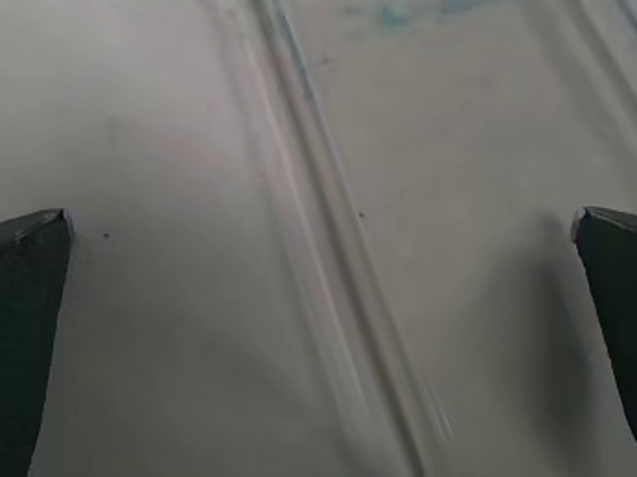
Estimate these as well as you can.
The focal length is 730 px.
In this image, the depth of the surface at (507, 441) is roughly 95 mm.
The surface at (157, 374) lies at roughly 93 mm from the camera.
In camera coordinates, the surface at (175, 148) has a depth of 106 mm.
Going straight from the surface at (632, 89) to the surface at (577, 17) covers 17 mm.
